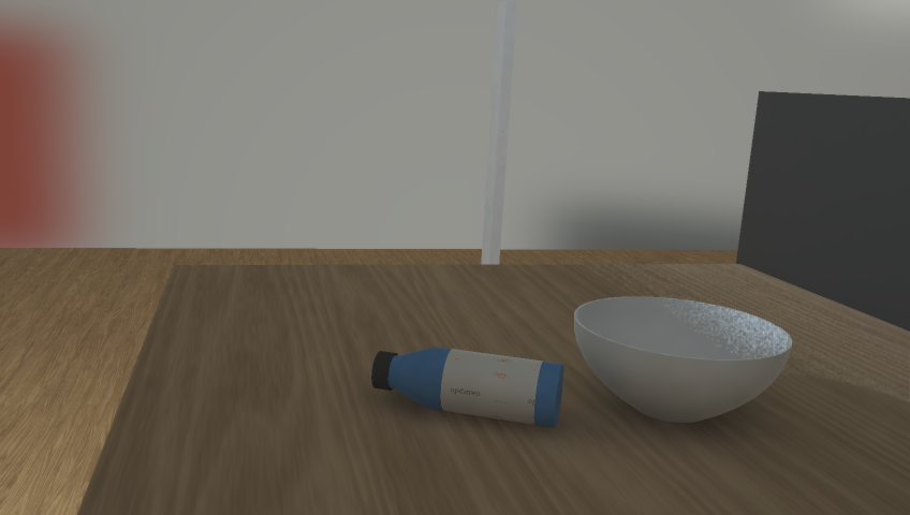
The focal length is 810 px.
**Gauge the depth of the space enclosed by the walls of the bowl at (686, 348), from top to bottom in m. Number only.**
0.07

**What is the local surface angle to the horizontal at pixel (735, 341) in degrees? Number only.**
64

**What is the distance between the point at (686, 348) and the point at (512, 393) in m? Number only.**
0.20

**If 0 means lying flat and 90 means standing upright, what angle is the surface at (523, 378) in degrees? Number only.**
46

